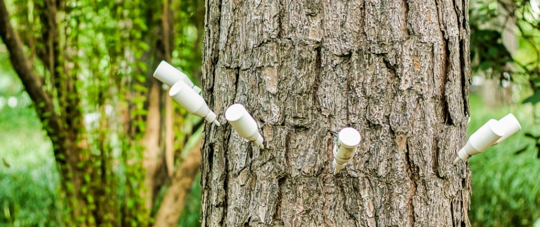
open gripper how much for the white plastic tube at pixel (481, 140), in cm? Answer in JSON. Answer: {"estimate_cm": 3.2}
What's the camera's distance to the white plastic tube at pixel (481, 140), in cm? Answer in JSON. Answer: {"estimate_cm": 105.6}
